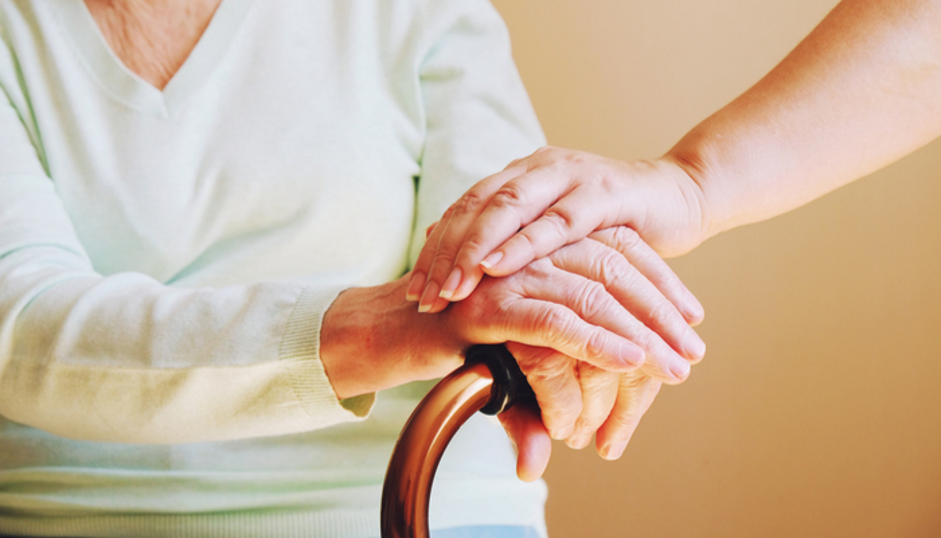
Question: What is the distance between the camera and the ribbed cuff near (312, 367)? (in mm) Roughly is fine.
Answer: Around 535 millimetres

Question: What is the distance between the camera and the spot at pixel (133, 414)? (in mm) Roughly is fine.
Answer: Around 568 millimetres

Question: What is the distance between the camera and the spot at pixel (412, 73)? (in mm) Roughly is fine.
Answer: Around 729 millimetres

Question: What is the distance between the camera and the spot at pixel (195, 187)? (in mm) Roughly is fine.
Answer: Around 696 millimetres

